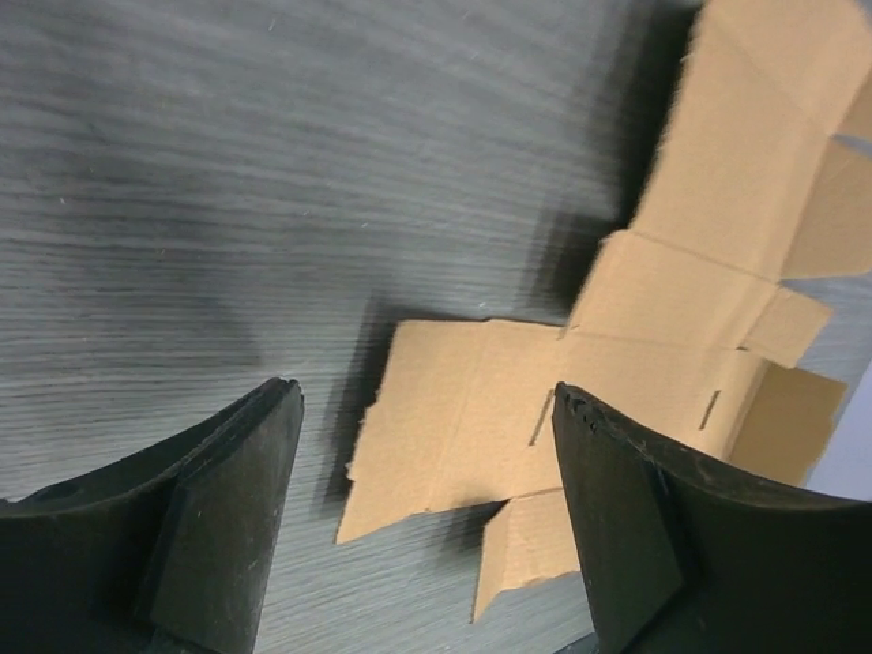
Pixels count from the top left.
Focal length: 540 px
**Question:** Lateral offset, tool tip to the paper box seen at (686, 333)?
**Answer:** 143mm to the right

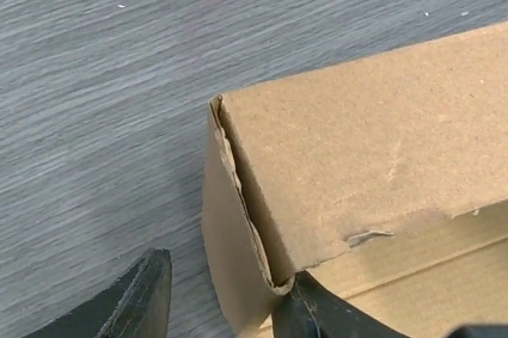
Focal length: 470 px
**Question:** Lateral offset, tool tip to the box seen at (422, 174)?
**Answer:** 50mm to the right

